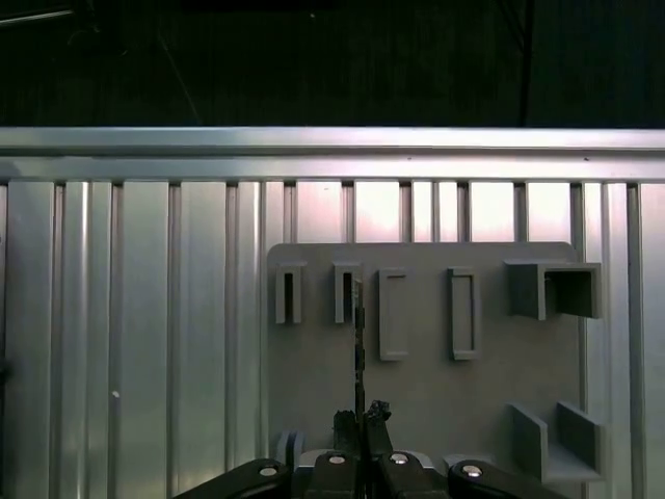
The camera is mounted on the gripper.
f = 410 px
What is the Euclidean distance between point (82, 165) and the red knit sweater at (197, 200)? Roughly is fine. I can't spot any red knit sweater.
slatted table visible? Yes
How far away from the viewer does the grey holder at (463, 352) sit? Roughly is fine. 0.26 m
